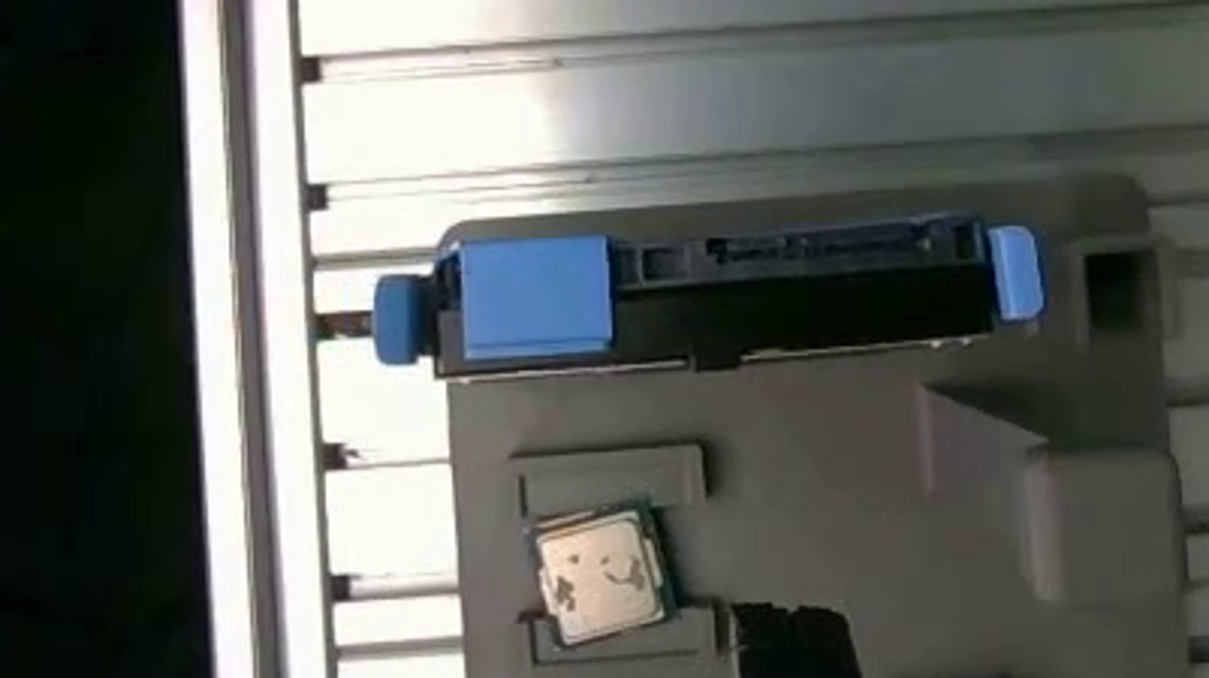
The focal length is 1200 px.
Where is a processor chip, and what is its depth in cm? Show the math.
Pixel: (601, 568)
Opposite edges: (544, 587), (661, 557)
Size in pixels = √((661 − 544)² + (587 − 557)²) = 121 px
Real size ≈ 3.4 cm
Depth = focal length × real size / size in pixels = 1200 × 3.4 / 121 = 33.7 cm
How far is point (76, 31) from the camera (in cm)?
116.6
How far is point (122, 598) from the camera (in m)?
1.137
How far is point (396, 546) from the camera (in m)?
0.362
